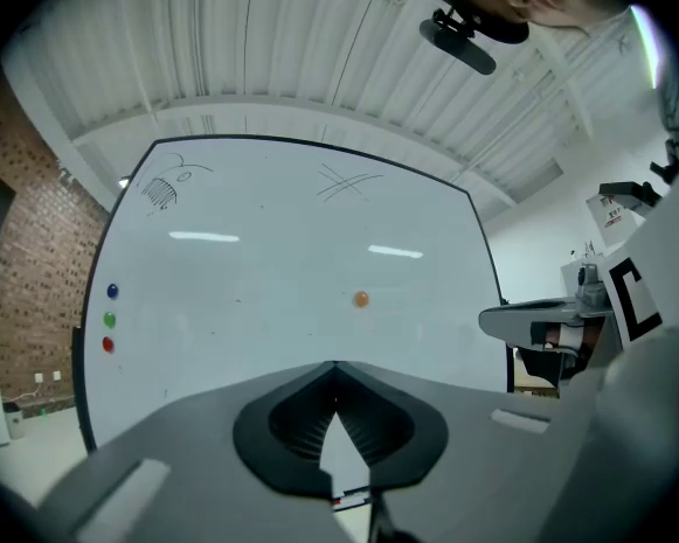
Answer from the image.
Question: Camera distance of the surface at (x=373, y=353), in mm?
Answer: 324 millimeters.

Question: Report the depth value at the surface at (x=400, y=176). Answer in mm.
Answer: 534 millimeters.

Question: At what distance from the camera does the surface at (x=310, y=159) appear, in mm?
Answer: 447 millimeters.

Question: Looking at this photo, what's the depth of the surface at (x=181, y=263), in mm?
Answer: 271 millimeters.

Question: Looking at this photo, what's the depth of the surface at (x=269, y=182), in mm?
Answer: 384 millimeters.

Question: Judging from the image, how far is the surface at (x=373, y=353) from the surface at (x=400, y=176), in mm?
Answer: 538 millimeters.

